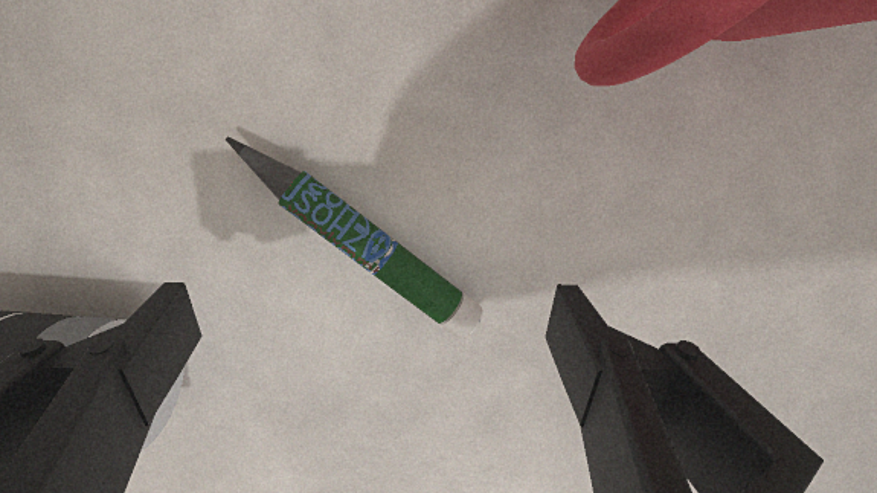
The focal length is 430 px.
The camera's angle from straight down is 20 degrees.
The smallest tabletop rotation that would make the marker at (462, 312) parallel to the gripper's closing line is 38 degrees.
